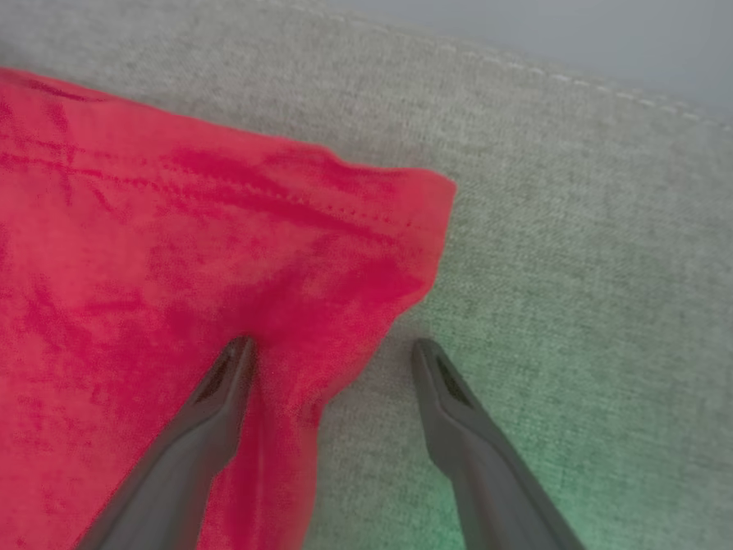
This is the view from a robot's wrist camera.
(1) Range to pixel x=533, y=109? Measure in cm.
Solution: Roughly 13.0 centimeters.
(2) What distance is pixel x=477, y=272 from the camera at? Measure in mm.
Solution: 119 millimeters.
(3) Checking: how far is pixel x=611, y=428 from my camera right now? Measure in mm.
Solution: Approximately 114 millimeters.
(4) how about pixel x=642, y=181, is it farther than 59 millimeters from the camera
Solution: Yes.
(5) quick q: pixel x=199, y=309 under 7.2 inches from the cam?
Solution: Yes.
